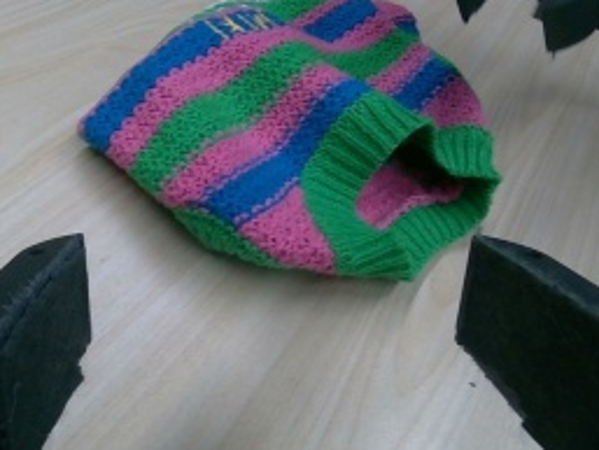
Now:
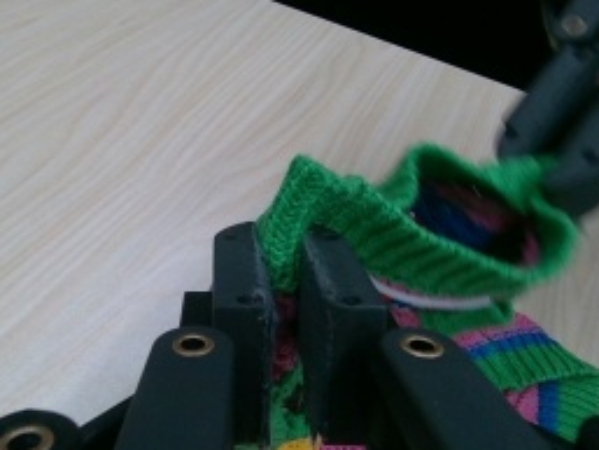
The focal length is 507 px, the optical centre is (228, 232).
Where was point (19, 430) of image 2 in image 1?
on the gripper
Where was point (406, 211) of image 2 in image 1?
moved
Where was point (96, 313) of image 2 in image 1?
[61, 45]
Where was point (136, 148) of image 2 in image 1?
out of view
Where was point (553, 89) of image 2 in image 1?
moved
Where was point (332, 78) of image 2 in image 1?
out of view
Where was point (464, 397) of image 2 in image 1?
on the gripper
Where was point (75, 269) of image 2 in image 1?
[45, 12]
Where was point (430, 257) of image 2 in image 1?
moved
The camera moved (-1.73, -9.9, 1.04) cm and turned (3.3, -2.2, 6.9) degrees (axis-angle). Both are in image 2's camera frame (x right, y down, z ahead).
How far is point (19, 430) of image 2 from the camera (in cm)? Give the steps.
In image 1: it moves with the camera, so can't triangulate
Depth by eye ≈ 5.9 cm
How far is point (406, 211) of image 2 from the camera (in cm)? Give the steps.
In image 1: it moved, so can't triangulate
Depth by eye ≈ 11.4 cm
